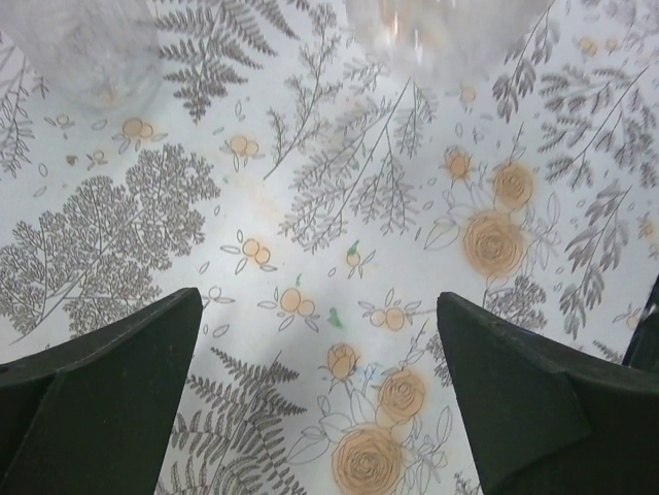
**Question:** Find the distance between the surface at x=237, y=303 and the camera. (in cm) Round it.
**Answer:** 22 cm

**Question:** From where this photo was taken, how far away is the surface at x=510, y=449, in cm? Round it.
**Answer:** 9 cm

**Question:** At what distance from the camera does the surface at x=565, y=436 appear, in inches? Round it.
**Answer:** 3 in

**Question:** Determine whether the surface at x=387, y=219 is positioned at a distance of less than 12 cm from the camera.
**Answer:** no

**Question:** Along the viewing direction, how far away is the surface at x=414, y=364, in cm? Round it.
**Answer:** 23 cm

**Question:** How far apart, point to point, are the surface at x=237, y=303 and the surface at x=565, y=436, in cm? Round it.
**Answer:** 17 cm

